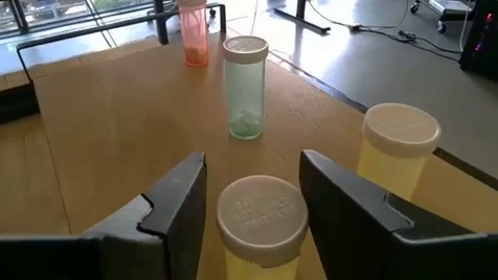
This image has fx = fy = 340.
> Counting sideways only, which of the cap located at (263, 210) or the yellow bottle located at (402, 130) sits farther from the right side of the frame?
the cap
> If the cap located at (263, 210) were nudged slightly to the right in the image, would the gap between it and the yellow bottle located at (402, 130) in the photo shrink?
yes
> Advising a photographer using on-camera flash on two matching objects: which risks being underexposed, the pink bottle located at (190, 0) or the yellow bottle located at (402, 130)?
the pink bottle
